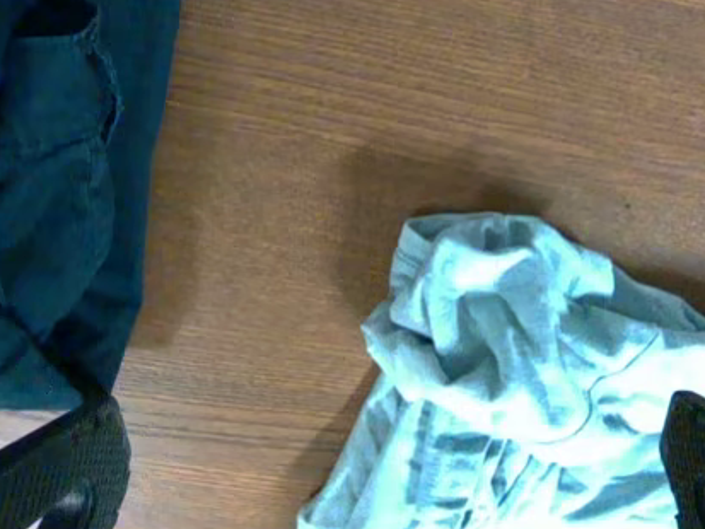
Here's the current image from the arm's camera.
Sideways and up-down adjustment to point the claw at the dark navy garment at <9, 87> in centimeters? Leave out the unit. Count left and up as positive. +14.1, +3.1
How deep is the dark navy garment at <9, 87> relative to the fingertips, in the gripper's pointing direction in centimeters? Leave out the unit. 13.0
